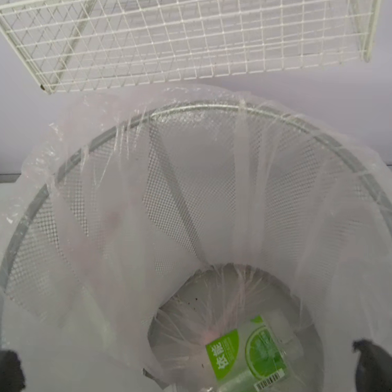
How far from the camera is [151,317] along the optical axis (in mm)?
467

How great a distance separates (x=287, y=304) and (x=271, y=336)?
0.043 metres

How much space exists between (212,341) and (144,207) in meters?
0.198

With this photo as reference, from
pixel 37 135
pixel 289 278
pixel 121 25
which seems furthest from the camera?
pixel 37 135

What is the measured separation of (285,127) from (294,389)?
0.289m

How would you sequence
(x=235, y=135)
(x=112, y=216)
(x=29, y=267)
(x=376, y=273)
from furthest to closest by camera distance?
(x=112, y=216)
(x=235, y=135)
(x=29, y=267)
(x=376, y=273)

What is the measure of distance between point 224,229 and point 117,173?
171 mm

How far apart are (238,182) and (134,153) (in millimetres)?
115

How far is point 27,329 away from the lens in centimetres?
23.0

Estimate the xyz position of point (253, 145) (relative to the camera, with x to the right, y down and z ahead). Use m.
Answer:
(0.053, -0.046, 0.326)

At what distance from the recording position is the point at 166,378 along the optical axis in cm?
44.8

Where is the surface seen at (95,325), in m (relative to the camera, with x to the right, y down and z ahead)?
(-0.090, 0.107, 0.321)

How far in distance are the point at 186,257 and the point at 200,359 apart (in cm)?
11.8

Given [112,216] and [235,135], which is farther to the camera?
[112,216]

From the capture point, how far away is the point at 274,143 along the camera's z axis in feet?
1.026

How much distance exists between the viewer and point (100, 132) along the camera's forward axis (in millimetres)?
301

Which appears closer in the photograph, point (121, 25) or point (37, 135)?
point (121, 25)

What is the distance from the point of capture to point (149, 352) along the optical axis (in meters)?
0.450

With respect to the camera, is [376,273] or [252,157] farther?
[252,157]

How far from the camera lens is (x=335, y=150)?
0.859 feet

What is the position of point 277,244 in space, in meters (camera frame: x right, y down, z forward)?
(0.095, 0.051, 0.423)

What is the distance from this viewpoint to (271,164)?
33.4cm

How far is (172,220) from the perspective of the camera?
417mm
